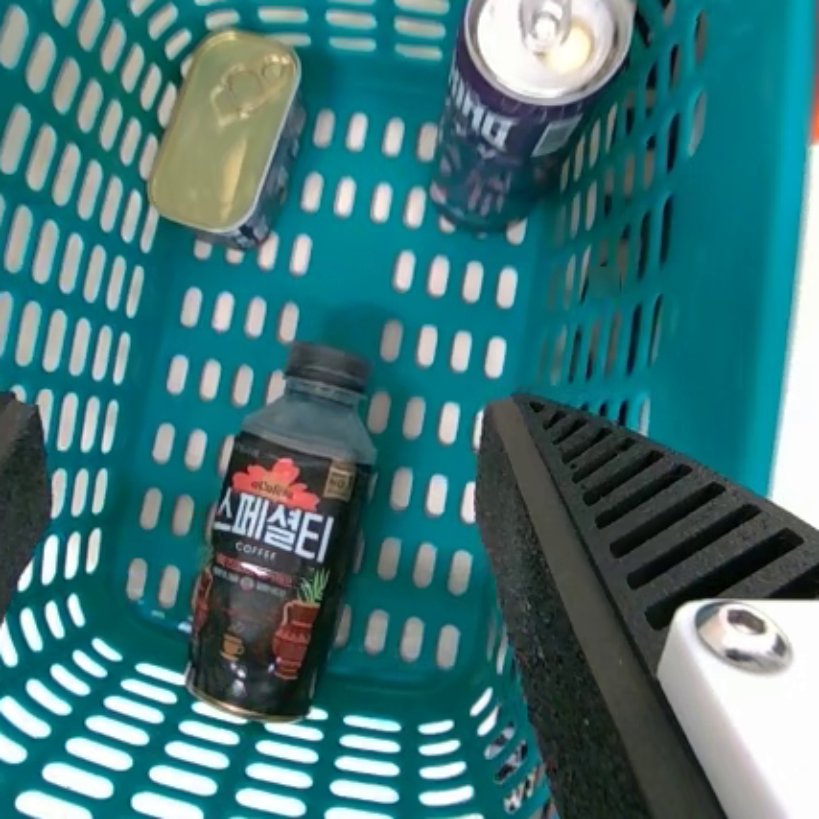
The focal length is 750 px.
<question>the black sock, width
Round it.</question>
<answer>This image doesn't seem to have a black sock in it.</answer>
<question>How much does the coffee bottle measure along its longest side? Round it.</question>
<answer>approx. 0.16 m</answer>
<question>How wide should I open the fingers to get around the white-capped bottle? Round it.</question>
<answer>I'd need a view that shows the white-capped bottle, and this one doesn't.</answer>
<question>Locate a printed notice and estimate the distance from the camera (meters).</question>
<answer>The camera can't see the printed notice from here.</answer>
